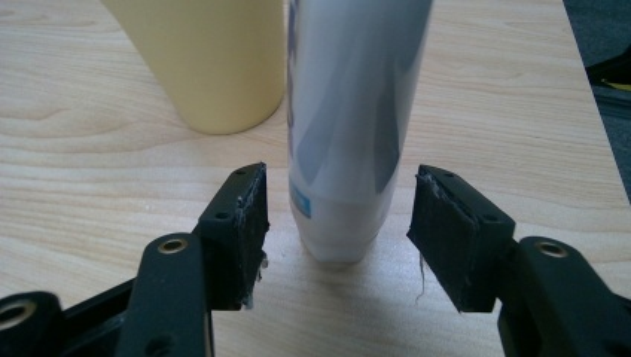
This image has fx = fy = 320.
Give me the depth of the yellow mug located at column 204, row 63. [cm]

14.4

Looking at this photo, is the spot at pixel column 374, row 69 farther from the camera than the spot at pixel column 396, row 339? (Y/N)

N

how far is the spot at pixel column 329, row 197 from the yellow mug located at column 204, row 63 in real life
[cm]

8.9

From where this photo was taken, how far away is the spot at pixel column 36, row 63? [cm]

24.0

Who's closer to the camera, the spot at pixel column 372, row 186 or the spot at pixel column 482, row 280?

spot at pixel column 482, row 280

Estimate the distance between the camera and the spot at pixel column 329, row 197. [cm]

10.2

